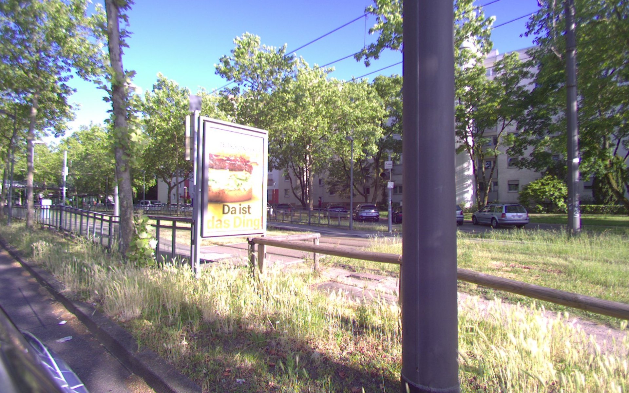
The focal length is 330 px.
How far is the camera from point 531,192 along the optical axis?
1278 inches

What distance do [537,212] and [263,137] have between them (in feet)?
115

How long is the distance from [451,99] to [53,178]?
91.5 metres

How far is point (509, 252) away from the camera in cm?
923

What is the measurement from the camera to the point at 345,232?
15.6m

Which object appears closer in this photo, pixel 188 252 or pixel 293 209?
pixel 188 252

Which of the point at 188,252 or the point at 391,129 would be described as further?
the point at 391,129

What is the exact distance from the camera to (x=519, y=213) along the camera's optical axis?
62.1 feet

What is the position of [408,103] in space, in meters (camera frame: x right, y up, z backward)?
(0.63, 0.57, -2.09)

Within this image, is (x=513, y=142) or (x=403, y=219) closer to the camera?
(x=403, y=219)

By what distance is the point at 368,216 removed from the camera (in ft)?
84.6

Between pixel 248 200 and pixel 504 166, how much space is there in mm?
40528

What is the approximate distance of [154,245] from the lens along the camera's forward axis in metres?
5.52

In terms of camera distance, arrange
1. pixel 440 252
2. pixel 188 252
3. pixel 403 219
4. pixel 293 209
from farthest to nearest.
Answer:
pixel 403 219
pixel 293 209
pixel 188 252
pixel 440 252

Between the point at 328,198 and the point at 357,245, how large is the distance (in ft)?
138

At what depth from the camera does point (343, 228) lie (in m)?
17.3

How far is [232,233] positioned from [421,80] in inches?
174

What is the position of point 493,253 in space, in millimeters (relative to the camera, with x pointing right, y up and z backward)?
(5018, -1544, -8910)

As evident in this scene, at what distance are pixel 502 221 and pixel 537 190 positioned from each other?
1731cm

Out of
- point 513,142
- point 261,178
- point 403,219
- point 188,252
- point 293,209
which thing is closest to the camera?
point 261,178

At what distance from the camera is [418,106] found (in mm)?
1975

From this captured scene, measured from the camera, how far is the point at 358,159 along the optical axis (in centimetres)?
3867

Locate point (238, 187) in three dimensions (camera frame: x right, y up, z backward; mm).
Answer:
(-1269, 129, -5820)
